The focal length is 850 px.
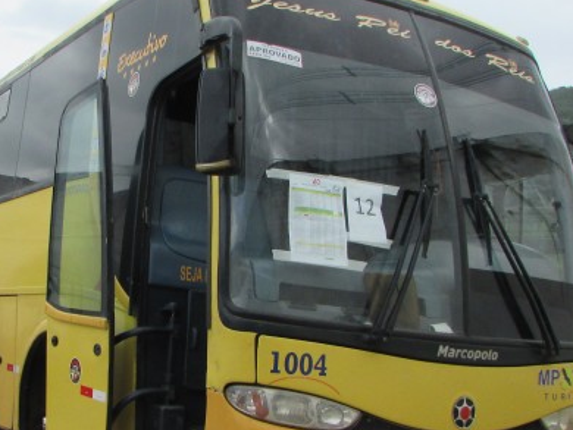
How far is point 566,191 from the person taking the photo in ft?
17.2

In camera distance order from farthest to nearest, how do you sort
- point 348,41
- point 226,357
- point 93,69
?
point 93,69
point 348,41
point 226,357

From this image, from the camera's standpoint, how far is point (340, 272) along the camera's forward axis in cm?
416

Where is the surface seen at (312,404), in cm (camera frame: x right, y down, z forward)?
(12, 88, 394)

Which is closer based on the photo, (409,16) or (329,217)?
(329,217)

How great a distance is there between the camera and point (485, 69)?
17.2ft

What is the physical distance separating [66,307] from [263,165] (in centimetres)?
196

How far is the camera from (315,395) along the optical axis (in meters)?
3.93

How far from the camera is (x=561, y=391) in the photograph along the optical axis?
466 centimetres

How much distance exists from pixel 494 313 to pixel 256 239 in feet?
4.31

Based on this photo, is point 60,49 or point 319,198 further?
point 60,49

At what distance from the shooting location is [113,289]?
190 inches

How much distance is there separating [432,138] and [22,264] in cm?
364

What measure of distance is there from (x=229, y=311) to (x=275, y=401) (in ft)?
1.53

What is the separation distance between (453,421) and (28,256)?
3.77m

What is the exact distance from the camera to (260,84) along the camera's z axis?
14.3 feet

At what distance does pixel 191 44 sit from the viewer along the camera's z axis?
4.77 metres

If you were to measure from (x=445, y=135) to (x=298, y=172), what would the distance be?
923 millimetres

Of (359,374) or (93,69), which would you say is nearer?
(359,374)

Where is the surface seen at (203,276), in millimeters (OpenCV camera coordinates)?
(-502, 373, 5140)

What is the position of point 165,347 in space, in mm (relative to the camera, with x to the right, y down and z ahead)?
(-704, 767, 4916)

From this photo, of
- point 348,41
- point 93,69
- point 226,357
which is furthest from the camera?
point 93,69

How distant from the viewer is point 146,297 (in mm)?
4980
